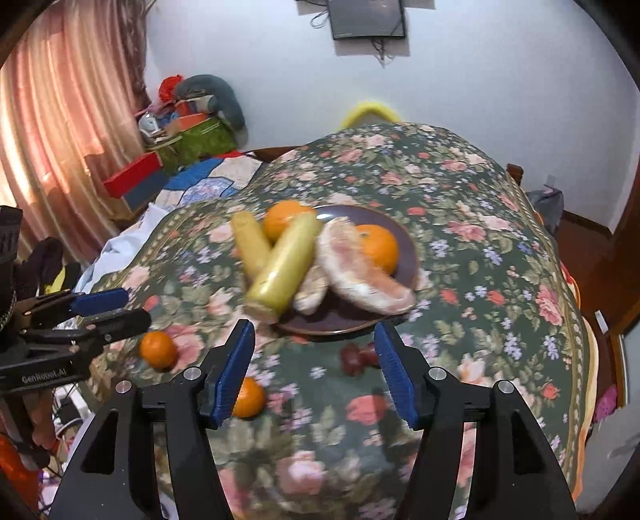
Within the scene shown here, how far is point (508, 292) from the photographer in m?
0.214

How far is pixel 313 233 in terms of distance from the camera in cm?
23.0

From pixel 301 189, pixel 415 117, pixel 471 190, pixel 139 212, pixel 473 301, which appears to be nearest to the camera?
pixel 473 301

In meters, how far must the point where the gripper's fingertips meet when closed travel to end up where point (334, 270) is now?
0.080

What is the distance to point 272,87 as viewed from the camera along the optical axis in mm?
1268

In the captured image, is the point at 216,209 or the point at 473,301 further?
the point at 216,209

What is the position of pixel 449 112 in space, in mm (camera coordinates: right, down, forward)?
(768, -862, 1045)

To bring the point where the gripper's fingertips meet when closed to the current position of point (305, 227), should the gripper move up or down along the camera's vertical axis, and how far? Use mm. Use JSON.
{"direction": "up", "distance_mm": 72}

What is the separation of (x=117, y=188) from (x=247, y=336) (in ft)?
3.626

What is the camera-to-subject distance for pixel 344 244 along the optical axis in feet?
0.690

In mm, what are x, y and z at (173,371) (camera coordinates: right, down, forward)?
(-133, 101, 194)

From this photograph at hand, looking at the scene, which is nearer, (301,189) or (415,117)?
(301,189)

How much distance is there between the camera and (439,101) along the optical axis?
1.022m

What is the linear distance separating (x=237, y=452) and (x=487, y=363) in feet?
0.707

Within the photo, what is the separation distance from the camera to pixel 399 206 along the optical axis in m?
0.347

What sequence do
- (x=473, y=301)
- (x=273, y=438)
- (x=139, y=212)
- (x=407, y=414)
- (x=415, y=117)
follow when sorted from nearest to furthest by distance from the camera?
1. (x=407, y=414)
2. (x=273, y=438)
3. (x=473, y=301)
4. (x=139, y=212)
5. (x=415, y=117)

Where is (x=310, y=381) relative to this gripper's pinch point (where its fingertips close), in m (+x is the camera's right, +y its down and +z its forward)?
(-0.003, 0.055, 0.051)

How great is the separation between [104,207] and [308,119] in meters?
1.434

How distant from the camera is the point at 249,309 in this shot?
0.656ft

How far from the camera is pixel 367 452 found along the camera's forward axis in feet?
0.432

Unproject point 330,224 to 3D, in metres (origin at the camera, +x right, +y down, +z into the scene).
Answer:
(0.015, -0.036, 0.218)

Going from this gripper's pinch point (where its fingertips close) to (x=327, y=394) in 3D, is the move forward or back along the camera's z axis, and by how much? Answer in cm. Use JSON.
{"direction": "forward", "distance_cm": 4.2}

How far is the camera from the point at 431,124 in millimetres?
1140

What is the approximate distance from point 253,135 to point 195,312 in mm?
1670

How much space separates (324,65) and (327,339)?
149.9cm

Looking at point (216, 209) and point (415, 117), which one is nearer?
point (216, 209)

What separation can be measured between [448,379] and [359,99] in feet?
4.981
